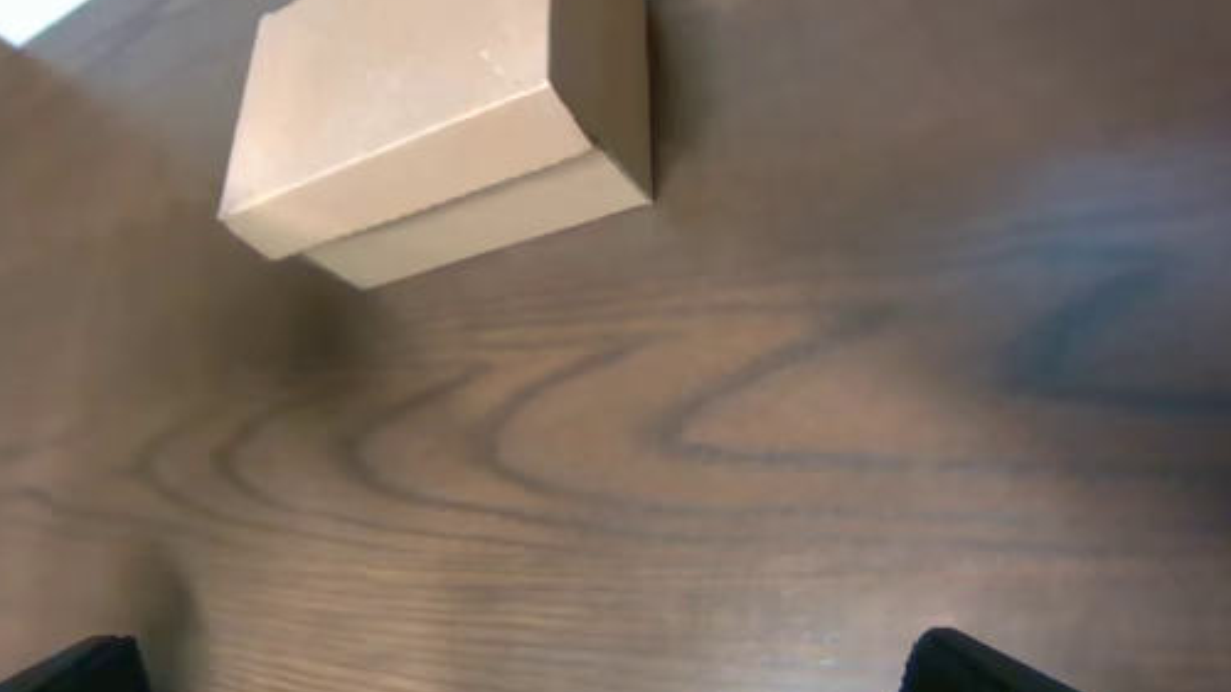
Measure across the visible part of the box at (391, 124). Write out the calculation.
True size ≈ 21.5 cm
Edge pixels: (237, 124), (648, 124)
Apparent size = 648 - 237 = 411 px
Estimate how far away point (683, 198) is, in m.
0.381
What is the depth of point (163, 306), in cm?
61.6
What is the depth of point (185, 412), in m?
0.558
